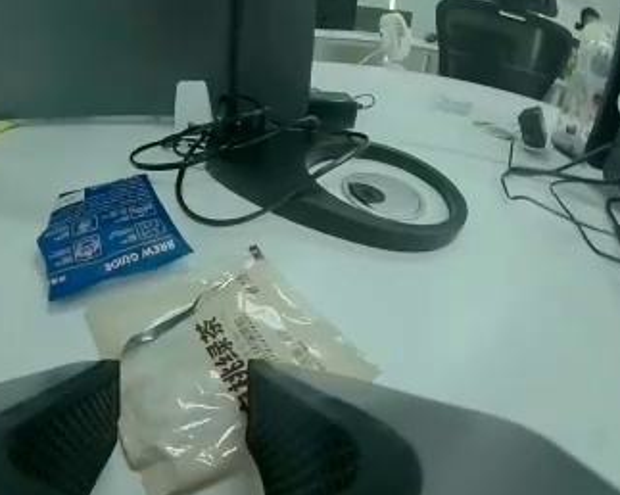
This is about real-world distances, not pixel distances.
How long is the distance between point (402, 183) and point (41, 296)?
0.920ft

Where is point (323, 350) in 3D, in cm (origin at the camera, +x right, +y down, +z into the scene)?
(0.8, 4.6, 13.3)

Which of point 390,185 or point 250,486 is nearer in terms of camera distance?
point 250,486

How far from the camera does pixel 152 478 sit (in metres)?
0.08

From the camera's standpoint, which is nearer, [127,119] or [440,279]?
[440,279]

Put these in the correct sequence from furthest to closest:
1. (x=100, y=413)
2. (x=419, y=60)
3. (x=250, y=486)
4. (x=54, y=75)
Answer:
(x=419, y=60) → (x=54, y=75) → (x=250, y=486) → (x=100, y=413)

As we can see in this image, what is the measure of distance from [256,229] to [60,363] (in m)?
0.14

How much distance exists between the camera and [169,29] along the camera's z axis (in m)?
0.22

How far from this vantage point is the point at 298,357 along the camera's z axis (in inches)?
4.99

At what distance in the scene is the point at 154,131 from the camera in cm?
28.2

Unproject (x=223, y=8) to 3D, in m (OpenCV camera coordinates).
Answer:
(-0.061, -0.225, 0.215)

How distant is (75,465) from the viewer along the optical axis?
0.05 m

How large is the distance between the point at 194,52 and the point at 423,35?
11.710 ft

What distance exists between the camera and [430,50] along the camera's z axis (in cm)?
245.9

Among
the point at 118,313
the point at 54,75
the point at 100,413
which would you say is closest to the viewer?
the point at 100,413

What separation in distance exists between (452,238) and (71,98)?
0.44m

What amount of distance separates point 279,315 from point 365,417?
8.0 centimetres

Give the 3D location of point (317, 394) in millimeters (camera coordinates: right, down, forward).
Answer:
(4, 39, 78)

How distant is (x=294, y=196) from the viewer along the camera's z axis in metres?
0.19

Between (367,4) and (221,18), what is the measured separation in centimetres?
340.4

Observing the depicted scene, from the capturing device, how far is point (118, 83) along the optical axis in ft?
0.83

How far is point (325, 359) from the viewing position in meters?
0.13

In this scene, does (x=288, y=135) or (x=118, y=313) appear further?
(x=288, y=135)
